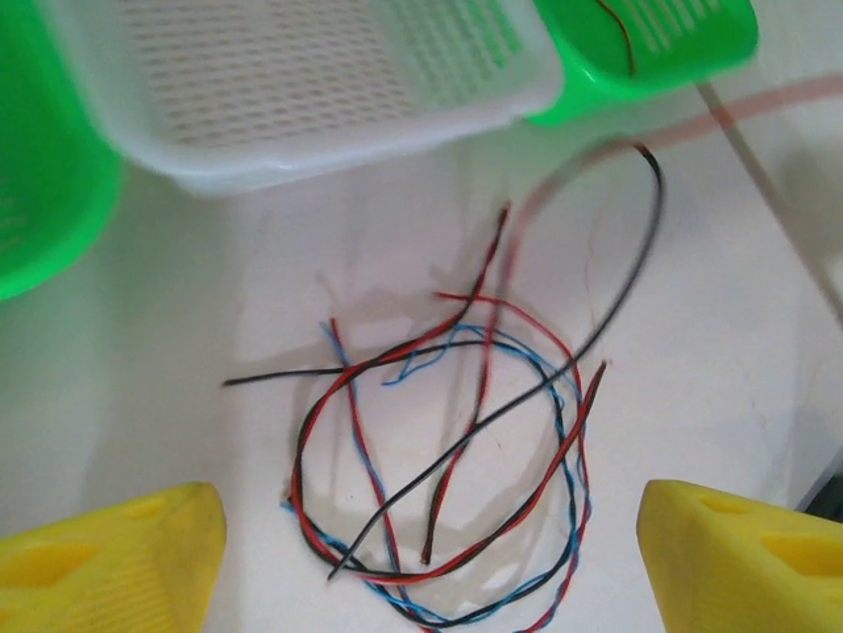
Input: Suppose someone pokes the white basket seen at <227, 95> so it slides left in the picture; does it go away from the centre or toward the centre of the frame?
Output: Away from the centre
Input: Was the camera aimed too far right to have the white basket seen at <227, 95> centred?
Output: Yes
